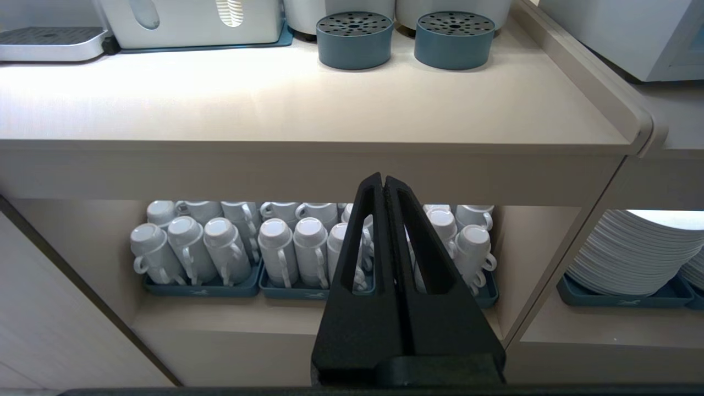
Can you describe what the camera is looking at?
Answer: The view shows a pale counter with an open shelf below it, seen past a black two-fingered gripper. White mugs stand in blue trays on the shelf, and a stack of white plates sits in another compartment to the right. On top of the counter are two round blue containers with perforated tops, along with some white items cut off by the top of the picture.
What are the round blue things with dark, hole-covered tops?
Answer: They look like small round containers with perforated lids.
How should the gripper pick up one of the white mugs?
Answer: Close the fingers gently around the body or handle of a mug in the front row, then lift it straight up without knocking its neighbours.
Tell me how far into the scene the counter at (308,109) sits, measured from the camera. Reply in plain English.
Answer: The distance from the camera to the counter at (308,109) is 46.3 cm.
